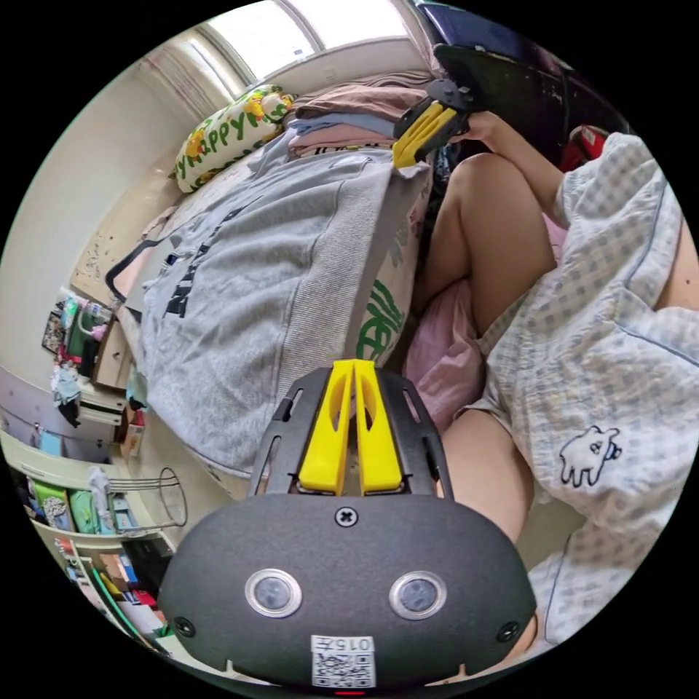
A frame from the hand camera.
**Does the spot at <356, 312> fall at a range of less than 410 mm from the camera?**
Yes

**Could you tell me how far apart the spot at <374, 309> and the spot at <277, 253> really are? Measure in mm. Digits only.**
154

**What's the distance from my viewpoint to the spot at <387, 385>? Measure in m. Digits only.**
0.100

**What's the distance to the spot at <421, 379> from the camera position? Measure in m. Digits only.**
0.445

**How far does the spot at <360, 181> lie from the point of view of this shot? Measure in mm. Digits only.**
244

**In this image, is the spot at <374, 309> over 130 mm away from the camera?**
Yes

